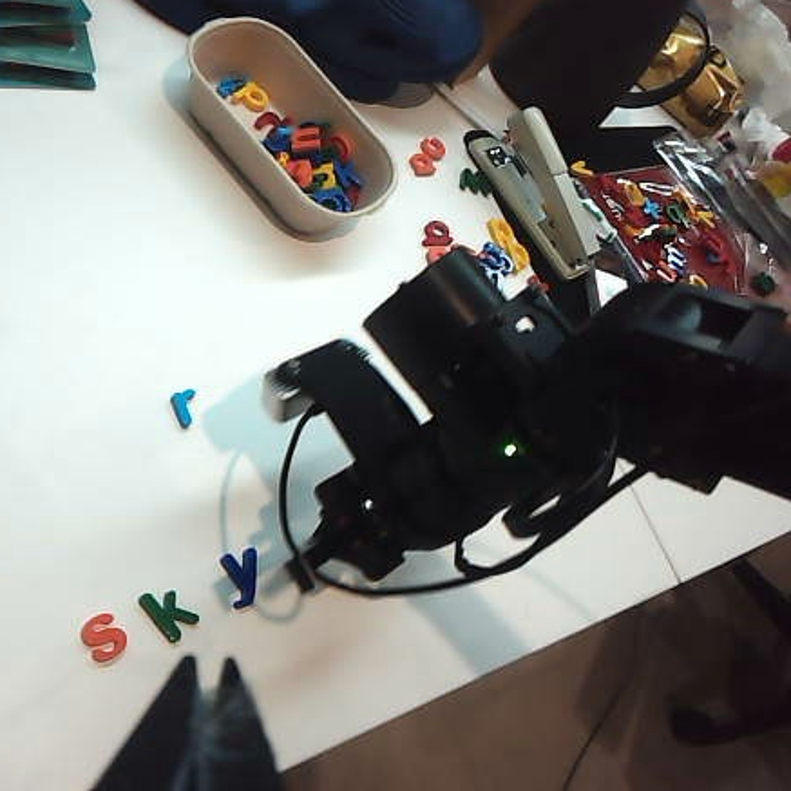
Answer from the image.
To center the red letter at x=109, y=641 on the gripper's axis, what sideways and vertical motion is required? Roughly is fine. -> left by 9 cm / down by 26 cm
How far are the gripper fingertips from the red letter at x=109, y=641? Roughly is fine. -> 37 cm
